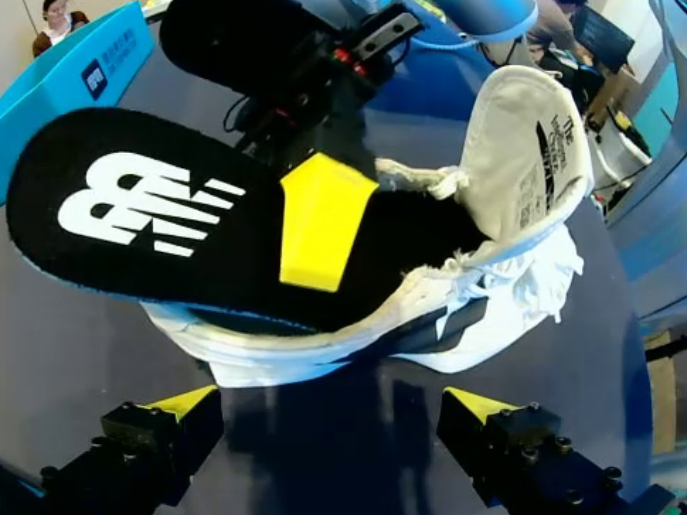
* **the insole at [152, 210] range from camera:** 7 centimeters
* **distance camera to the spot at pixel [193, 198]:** 8 centimeters
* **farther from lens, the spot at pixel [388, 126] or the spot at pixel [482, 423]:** the spot at pixel [388, 126]
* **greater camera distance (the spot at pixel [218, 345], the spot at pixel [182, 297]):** the spot at pixel [218, 345]
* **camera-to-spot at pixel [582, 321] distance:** 21 centimeters
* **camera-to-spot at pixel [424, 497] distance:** 15 centimeters
